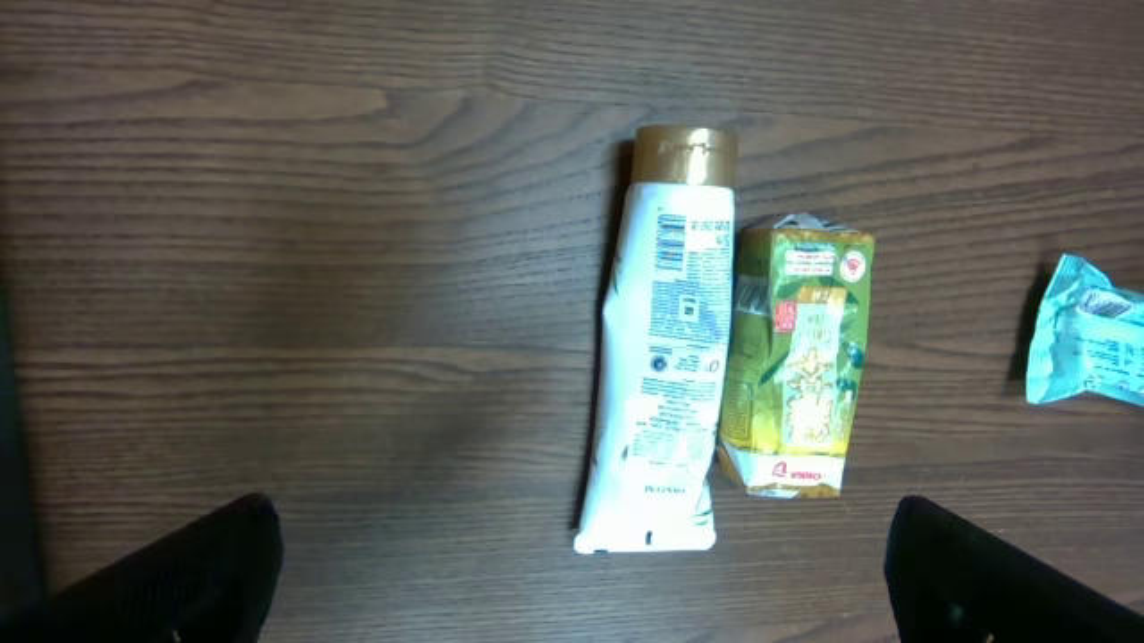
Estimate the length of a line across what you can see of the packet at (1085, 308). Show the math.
True size: about 7.4 cm
Edges: (1084, 389), (1087, 260)
Apparent size = sqrt((1087 - 1084)^2 + (389 - 260)^2) = 129 px
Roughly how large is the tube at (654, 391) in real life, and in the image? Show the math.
True size: about 20.4 cm
Edges: (643, 550), (674, 128)
Apparent size = sqrt((674 - 643)^2 + (550 - 128)^2) = 423 px
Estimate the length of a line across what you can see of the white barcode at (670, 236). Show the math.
True size: about 2.4 cm
Edges: (668, 268), (672, 214)
Apparent size = sqrt((672 - 668)^2 + (268 - 214)^2) = 54 px
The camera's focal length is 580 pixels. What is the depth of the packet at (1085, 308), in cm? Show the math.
Depth = focal length * true size / apparent size = 580 * 7.4 / 129 = 33.3 cm
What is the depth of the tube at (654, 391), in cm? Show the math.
Depth = focal length * true size / apparent size = 580 * 20.4 / 423 = 28.0 cm
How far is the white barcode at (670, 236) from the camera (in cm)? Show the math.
Depth = focal length * true size / apparent size = 580 * 2.4 / 54 = 25.8 cm
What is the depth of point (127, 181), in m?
0.257
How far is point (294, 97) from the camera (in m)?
0.264
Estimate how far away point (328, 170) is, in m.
0.269
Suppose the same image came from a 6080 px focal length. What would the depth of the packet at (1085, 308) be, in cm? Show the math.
Depth = focal length * true size / apparent size = 6080 * 7.4 / 129 = 348.8 cm
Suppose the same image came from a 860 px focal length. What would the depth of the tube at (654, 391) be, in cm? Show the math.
Depth = focal length * true size / apparent size = 860 * 20.4 / 423 = 41.5 cm
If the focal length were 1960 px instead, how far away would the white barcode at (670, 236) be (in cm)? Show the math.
Depth = focal length * true size / apparent size = 1960 * 2.4 / 54 = 87.1 cm
